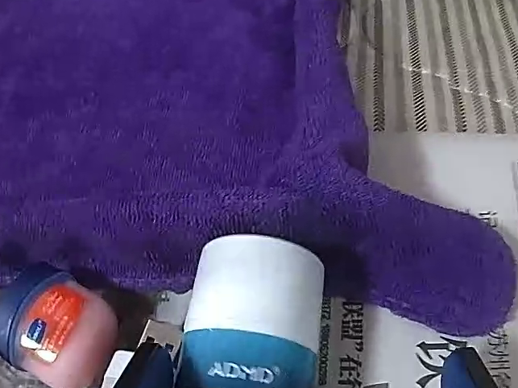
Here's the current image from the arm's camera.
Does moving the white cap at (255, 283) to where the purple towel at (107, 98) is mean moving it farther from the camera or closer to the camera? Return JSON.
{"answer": "farther"}
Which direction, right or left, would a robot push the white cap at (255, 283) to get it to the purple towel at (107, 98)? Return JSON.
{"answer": "left"}
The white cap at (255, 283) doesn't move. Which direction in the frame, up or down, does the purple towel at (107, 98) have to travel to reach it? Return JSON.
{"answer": "down"}
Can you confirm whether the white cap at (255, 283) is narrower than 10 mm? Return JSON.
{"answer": false}
